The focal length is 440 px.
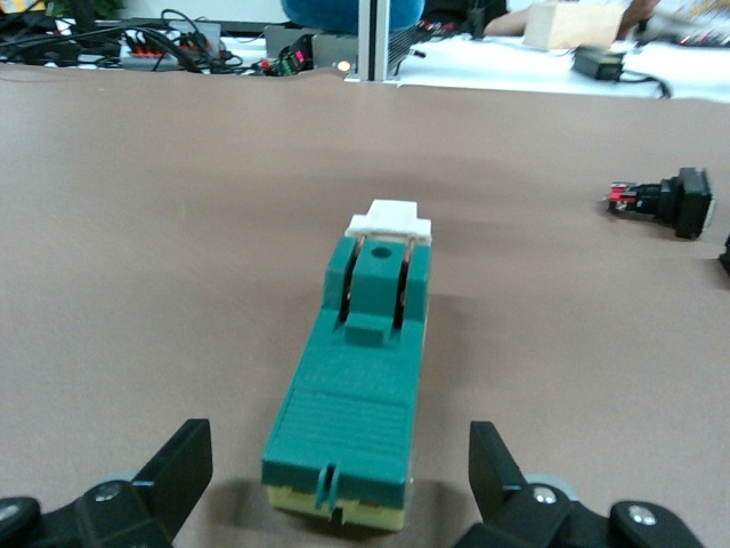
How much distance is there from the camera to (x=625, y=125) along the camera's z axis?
51.3cm

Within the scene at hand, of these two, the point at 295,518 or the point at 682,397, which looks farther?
the point at 682,397

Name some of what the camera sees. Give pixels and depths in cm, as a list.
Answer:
- load switch (358, 383): 14.7 cm

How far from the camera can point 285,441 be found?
0.427 feet

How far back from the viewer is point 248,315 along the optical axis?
0.222 m

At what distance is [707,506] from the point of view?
14.8cm

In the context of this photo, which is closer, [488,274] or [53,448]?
[53,448]

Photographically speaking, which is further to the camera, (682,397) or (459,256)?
(459,256)

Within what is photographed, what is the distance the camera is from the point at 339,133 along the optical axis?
0.460 meters

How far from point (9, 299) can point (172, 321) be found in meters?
0.091

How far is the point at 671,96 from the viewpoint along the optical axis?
0.668 m

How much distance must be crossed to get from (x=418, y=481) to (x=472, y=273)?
136 millimetres

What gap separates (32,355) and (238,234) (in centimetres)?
12.9

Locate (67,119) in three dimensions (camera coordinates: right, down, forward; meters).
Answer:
(-0.328, -0.174, 0.478)

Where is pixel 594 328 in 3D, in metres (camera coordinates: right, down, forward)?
(0.114, 0.025, 0.221)

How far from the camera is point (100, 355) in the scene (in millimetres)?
196

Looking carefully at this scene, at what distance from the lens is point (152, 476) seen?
0.116 meters

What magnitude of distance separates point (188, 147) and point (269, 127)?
0.092 meters
